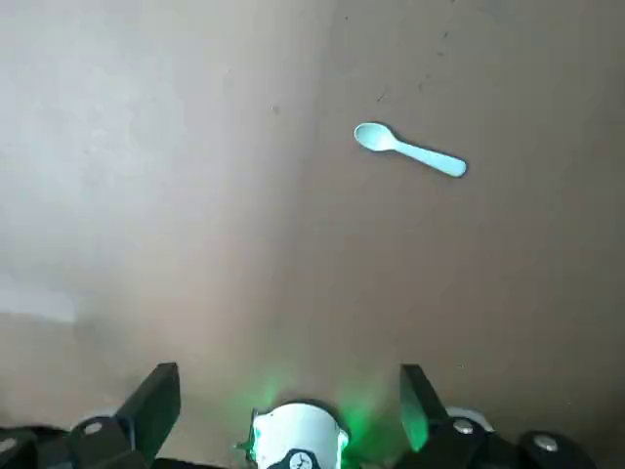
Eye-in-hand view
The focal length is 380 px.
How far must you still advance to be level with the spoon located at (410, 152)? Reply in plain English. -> The spoon located at (410, 152) is 365 mm ahead.
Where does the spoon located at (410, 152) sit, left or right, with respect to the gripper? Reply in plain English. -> I'd say right.
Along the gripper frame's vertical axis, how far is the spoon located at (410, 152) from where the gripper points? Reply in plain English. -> That's 124 mm up, gripper frame.
